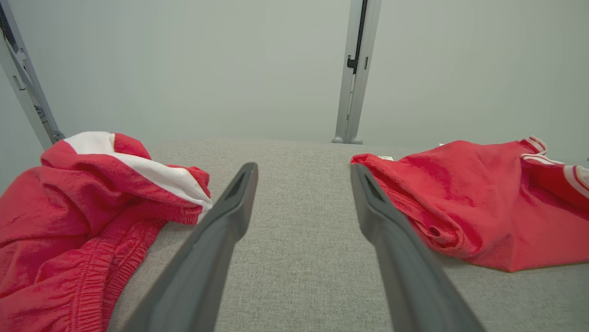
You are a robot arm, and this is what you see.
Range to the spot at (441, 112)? 29.7 inches
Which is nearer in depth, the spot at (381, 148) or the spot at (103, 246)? the spot at (103, 246)
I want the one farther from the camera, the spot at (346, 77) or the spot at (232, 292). the spot at (346, 77)
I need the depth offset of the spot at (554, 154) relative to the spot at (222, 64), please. 4.4 inches
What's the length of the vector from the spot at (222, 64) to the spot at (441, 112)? 28.3 inches
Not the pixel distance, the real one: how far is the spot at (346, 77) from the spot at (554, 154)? 33.2 inches
